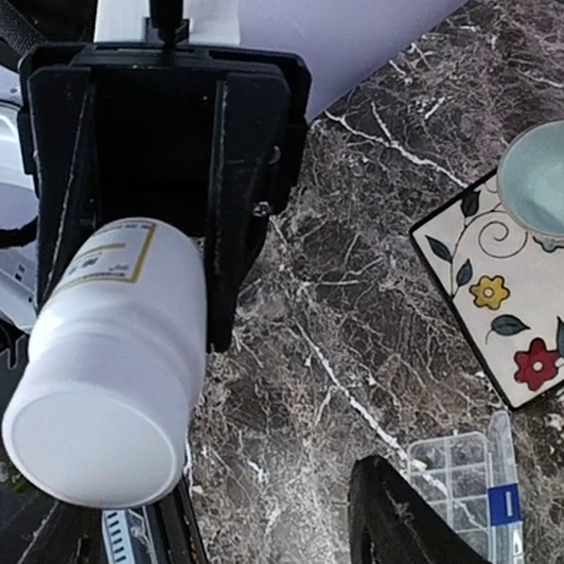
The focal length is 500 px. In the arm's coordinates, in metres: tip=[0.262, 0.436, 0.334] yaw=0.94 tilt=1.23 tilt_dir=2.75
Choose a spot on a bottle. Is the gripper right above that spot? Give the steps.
Bottle: at (110, 382)
Spot straight below the gripper: (224, 482)
Error right in the picture: about 0.010 m (measured parallel to the ground, though from here the point appears left of the landing spot)
Error up in the picture: about 0.005 m
Picture right, in the arm's axes = (cos(yaw), sin(yaw)) = (cos(0.94), sin(0.94)) = (0.590, 0.808)
Picture up, in the arm's axes = (-sin(yaw), cos(yaw)) = (-0.808, 0.590)
Move = error right * picture right + error up * picture up = 0.010 * (0.590, 0.808) + 0.005 * (-0.808, 0.590) = (0.002, 0.011) m
New position = tip + move = (0.262, 0.436) + (0.002, 0.011) = (0.264, 0.447) m
Length of the move = sqrt(0.002^2 + 0.011^2) = 0.011 m
Lined up (within 0.02 m)? 0.011 < 0.02, so yes
